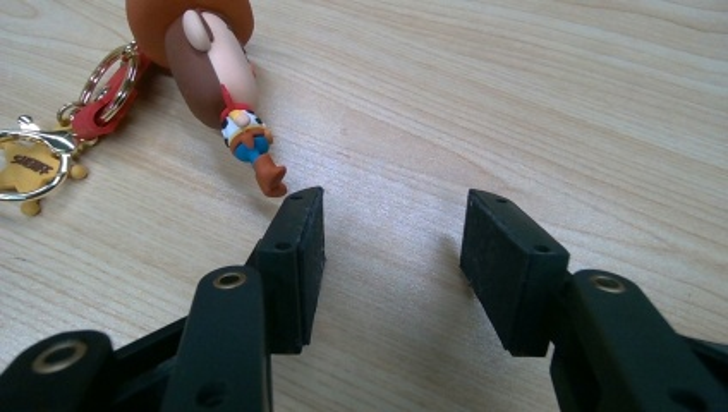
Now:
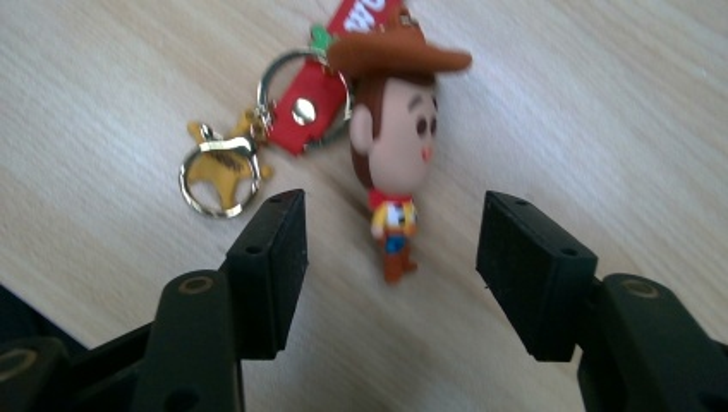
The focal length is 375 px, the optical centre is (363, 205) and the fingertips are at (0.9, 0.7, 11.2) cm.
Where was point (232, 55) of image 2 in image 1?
[44, 88]
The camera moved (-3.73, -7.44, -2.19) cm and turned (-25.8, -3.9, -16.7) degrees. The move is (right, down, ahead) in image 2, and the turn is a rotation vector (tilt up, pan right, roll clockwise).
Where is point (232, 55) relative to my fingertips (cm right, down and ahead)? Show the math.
Same point in image 1: (44, 88)
Lens distortion: small
With the camera's turn undone = (44, 88) rotated by (25.8, 3.9, 16.7) degrees = (67, -255)
Parallax in y = -255 - 55 = -310 px
Pixels from centre = -255 - 205 = -460 px
Depth = (focal length * move down - pixels from centre * move ahead) / parallax = (375 * (-7.44) - (-460) * (-2.19)) / (-310) = (-2790 - 1007.4) / (-310) = -3797.4 / (-310) = 12.2 cm
Right of the camera = (x - centre x) * depth / focal length = (232 - 363) * 12.2 / 375 = -4.3 cm
Down from the camera = (y - centre y) * depth / focal length = (55 - 205) * 12.2 / 375 = -4.9 cm
From the fingertips = (right, down, depth) - fingertips = (-4.3, -4.9, 12.2) - (0.9, 0.7, 11.2) = (-5.2, -5.6, 1.0) cm
Between the fingers? no
